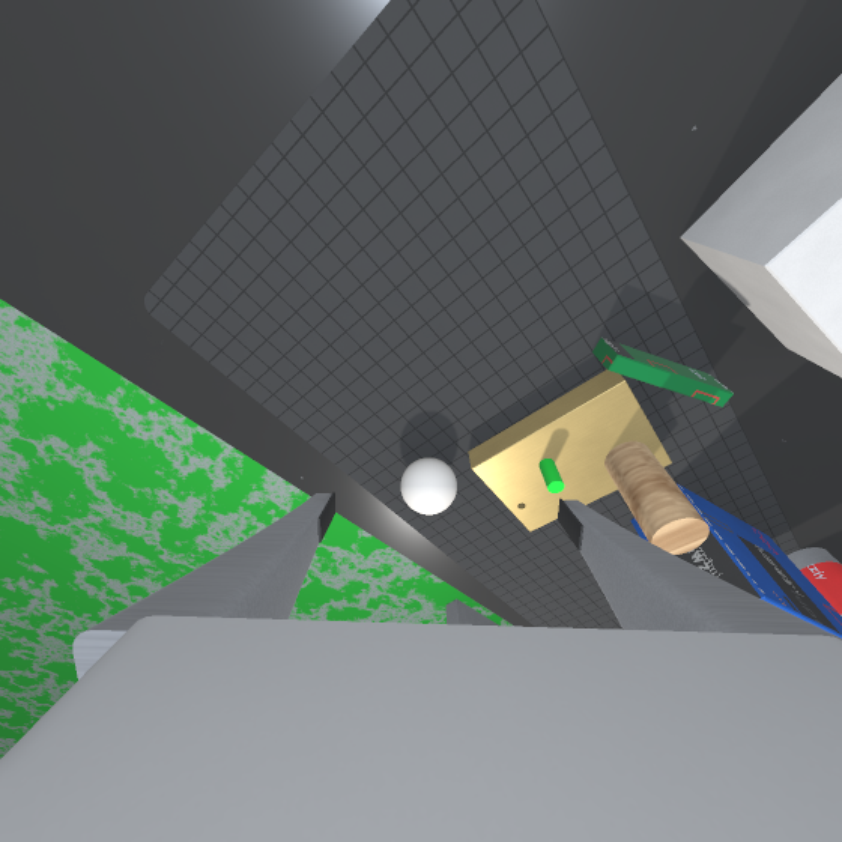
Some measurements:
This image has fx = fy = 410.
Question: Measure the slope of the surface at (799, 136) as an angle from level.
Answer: 90 deg

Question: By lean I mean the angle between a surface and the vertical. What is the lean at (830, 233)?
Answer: 90 deg

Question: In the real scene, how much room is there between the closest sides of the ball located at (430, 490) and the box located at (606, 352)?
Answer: 0.117 meters

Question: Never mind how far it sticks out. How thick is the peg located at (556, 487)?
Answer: 0.011 meters

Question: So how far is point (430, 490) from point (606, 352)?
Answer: 0.137 meters

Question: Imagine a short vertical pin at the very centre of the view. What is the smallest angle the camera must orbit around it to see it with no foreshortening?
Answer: 56 deg

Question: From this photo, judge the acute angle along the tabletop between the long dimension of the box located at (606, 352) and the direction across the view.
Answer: 18 deg

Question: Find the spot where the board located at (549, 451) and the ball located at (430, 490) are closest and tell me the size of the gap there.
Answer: 0.013 meters

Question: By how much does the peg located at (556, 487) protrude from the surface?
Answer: 0.023 meters

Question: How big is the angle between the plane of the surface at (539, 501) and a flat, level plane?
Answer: 0 deg

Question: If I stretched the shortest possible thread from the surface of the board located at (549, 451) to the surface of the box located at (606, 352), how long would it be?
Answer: 0.004 meters

